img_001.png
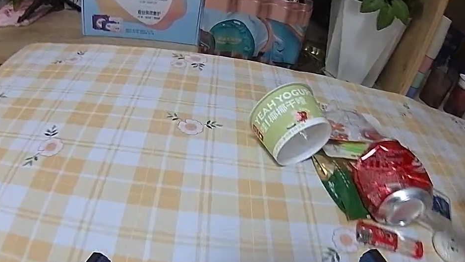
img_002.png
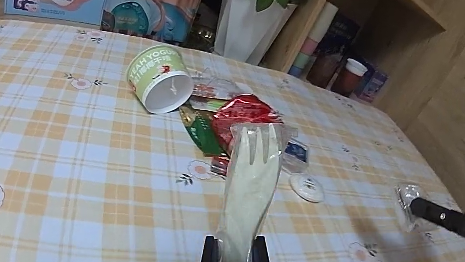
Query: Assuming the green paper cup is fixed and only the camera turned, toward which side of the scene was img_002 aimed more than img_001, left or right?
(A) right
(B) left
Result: (A)
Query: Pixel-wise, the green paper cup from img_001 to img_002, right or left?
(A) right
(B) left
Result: (B)
